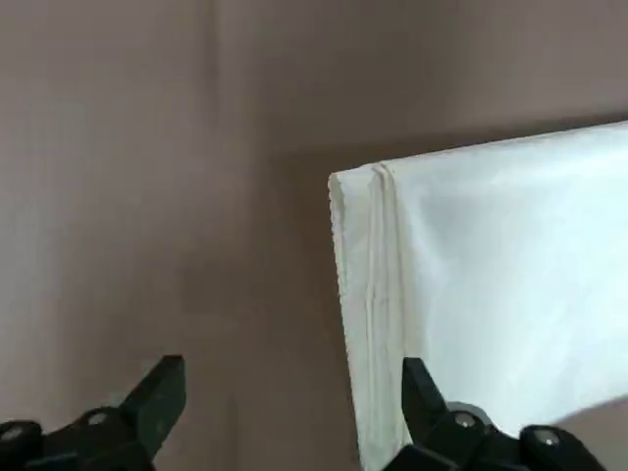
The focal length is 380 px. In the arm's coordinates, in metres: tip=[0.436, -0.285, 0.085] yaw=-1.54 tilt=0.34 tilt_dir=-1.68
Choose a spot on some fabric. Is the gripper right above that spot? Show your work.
Fabric: at (483, 254)
Spot straight below the gripper: (260, 302)
Gap right in the image ≈ 0.152 m
Gap up in the image ≈ 0.022 m
Image right, in the arm's axes = (cos(yaw), sin(yaw)) = (cos(-1.54), sin(-1.54)) = (0.031, -1.000)
Image up, in the arm's axes = (-sin(yaw), cos(yaw)) = (1.000, 0.031)
Move = gap right × image right + gap up × image up = 0.152 × (0.031, -1.000) + 0.022 × (1.000, 0.031) = (0.027, -0.151) m
New position = tip + move = (0.436, -0.285) + (0.027, -0.151) = (0.463, -0.436) m
Distance to move = √(0.027² + (-0.151)²) = 0.153 m
Lined up (within 0.02 m)? 0.153 ≥ 0.02, so no
